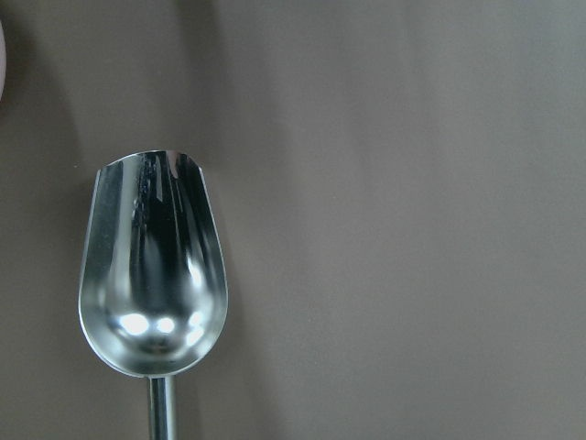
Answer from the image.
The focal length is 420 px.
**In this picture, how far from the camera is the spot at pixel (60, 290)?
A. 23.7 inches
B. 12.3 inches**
B.

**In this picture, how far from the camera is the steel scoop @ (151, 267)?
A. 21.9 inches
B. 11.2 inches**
B.

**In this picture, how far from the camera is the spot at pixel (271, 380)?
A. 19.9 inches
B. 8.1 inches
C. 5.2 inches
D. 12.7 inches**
D.

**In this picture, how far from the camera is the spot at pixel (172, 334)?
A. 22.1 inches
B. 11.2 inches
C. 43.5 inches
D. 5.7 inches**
B.

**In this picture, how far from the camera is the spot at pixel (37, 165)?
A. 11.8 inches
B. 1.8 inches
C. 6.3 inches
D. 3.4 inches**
A.

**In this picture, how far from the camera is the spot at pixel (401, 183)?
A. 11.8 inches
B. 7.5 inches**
A.

